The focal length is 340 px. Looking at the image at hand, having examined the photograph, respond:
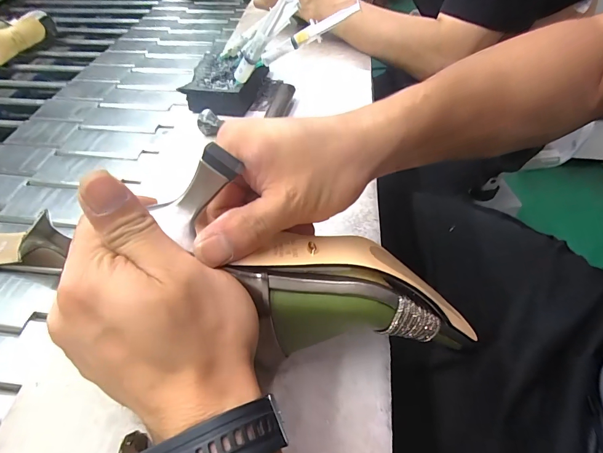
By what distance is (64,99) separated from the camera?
59.3 centimetres

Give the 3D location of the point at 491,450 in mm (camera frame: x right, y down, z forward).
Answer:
(158, 187, 285)

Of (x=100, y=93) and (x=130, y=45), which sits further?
(x=130, y=45)

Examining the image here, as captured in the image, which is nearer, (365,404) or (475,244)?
(365,404)

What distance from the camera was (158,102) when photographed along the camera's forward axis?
1.935 ft

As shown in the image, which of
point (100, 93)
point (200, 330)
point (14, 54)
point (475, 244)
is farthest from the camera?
point (14, 54)

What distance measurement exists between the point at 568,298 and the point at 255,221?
1.227 ft

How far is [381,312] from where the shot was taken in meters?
0.194

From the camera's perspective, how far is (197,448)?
0.134 metres

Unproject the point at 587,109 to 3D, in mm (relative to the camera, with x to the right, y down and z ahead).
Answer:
(237, -97, 284)

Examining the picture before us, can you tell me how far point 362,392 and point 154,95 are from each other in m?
0.593

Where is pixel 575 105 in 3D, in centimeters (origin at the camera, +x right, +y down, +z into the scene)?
(22.0, -9.7, 27.6)

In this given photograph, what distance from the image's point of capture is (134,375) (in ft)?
0.478

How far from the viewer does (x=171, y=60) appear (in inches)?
27.50

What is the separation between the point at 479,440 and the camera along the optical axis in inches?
11.60

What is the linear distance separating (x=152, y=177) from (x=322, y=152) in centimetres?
34.5

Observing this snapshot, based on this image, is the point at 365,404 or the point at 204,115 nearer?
the point at 365,404

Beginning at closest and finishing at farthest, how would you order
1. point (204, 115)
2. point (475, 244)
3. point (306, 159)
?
1. point (306, 159)
2. point (204, 115)
3. point (475, 244)

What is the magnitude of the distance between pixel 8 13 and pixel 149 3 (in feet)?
1.230

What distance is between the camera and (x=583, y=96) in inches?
10.76

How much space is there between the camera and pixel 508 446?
28.2 cm

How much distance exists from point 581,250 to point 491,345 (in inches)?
58.88

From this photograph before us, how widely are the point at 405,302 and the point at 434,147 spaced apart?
113mm
